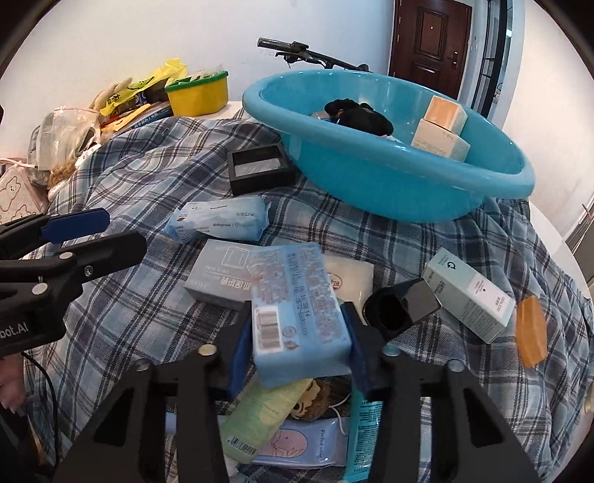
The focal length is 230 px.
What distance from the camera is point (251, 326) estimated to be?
0.099 m

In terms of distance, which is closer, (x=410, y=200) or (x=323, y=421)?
(x=323, y=421)

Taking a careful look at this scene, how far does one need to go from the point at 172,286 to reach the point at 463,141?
342 mm

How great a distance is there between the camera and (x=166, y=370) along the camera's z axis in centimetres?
6.5

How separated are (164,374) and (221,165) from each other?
246 millimetres

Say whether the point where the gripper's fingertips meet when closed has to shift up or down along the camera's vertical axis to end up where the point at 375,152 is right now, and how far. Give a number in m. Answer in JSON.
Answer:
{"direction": "up", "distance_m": 0.087}

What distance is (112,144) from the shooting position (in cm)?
26.3

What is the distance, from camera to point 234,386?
2.60 inches

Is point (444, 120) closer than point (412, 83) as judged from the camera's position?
Yes

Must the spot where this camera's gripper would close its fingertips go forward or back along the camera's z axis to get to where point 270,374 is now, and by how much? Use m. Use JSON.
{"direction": "back", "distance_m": 0.042}

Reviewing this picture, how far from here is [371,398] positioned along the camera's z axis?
0.063m

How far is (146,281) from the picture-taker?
159mm

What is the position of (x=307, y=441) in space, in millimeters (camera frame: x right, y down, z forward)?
(6, 106, 92)

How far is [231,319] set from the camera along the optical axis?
0.148 m

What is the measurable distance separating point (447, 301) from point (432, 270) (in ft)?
0.088

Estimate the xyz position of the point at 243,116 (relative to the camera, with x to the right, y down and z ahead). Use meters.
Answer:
(-0.096, -0.241, 0.361)

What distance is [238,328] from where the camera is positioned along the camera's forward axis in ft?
0.301

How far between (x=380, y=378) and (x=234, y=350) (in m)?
0.054

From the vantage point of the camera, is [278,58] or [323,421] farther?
[278,58]

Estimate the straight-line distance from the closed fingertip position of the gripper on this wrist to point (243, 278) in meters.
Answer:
0.042

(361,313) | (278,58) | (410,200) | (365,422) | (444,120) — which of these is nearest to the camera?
(365,422)

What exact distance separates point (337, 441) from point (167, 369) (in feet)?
0.327

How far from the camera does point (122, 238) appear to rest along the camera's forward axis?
0.088 m

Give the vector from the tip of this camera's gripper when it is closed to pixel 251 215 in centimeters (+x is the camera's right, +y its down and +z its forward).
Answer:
(-3.4, -6.1, 3.7)

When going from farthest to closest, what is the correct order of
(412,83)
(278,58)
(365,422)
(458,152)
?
1. (278,58)
2. (412,83)
3. (458,152)
4. (365,422)

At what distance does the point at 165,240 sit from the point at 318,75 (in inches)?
12.50

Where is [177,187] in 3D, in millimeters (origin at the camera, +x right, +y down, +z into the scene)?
(-125, -64, 213)
